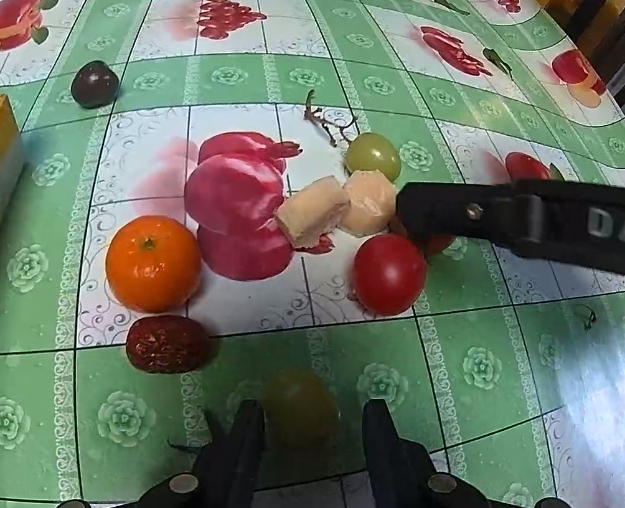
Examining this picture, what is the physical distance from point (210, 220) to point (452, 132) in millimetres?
174

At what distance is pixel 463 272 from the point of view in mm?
182

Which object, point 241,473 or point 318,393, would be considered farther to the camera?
point 318,393

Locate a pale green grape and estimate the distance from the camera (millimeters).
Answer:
(301,405), 111 millimeters

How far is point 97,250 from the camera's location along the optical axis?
14.7 cm

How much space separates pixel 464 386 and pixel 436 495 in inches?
3.70

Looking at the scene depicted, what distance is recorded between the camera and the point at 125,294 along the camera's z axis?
0.120m

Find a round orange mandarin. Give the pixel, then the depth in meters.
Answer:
(152, 263), 0.120 meters

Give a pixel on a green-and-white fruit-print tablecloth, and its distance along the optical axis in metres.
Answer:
(480, 365), 0.158 metres

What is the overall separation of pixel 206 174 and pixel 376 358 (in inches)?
4.54

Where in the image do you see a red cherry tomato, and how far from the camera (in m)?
(388, 272), 0.143 m

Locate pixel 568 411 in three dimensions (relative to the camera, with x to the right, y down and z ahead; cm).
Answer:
(13.5, 7.7, 15.6)

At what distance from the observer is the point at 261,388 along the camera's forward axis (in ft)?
0.435

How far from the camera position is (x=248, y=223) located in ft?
0.552

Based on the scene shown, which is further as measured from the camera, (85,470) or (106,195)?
(106,195)

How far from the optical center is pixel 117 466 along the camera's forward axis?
0.106 meters

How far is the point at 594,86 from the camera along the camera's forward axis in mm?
341

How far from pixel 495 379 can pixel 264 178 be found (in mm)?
145

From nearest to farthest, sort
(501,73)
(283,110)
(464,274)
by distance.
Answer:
1. (464,274)
2. (283,110)
3. (501,73)

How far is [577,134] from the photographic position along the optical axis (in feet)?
1.035

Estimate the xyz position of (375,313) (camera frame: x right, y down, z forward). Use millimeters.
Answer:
(27, 25, 159)

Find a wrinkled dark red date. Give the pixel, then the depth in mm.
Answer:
(164,344), 118 mm
